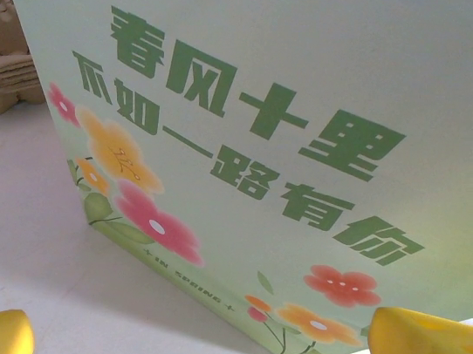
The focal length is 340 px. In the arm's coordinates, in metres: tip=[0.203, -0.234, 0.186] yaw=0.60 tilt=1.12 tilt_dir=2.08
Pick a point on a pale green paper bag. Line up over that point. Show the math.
Pale green paper bag: at (263, 166)
Spot straight below the gripper: below the image
Offset right in the image ≈ 0.020 m
Offset up in the image ≈ 0.048 m
Image right, in the arm's axes = (cos(yaw), sin(yaw)) = (cos(0.60), sin(0.60)) = (0.825, 0.565)
Image up, in the arm's axes = (-sin(yaw), cos(yaw)) = (-0.565, 0.825)
Move = offset right * image right + offset up * image up = 0.020 * (0.825, 0.565) + 0.048 * (-0.565, 0.825) = (-0.011, 0.051) m
Goal = tip + move = (0.203, -0.234) + (-0.011, 0.051) = (0.192, -0.183) m
Distance to move = sqrt((-0.011)^2 + 0.051^2) = 0.052 m
Already lined up (within 0.02 m)? 0.052 >= 0.02, so no
